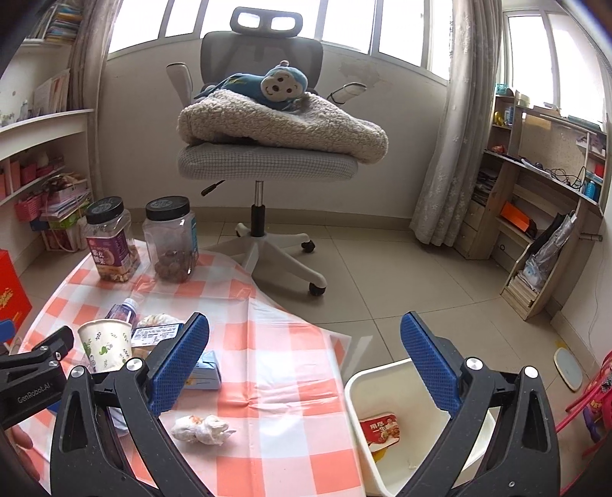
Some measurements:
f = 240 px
please estimate depth for pixel 162,169
[centimetres] Just the number. 107.8
I want to know how far the paper wad at pixel 201,429 is from the camera. [centimetres] Just the number. 18.2
Estimate the camera's range to the grey office chair at pixel 264,153. [centimetres] Just the number. 48.2
Which of these two is further from the camera: pixel 146,150, pixel 244,302? pixel 146,150
For the log: distance between the red wrapper at pixel 383,430 and pixel 244,302, in centimetres? Just the number. 41.0
Need the farther of the white bin at pixel 383,382 and pixel 179,221 from the camera. pixel 179,221
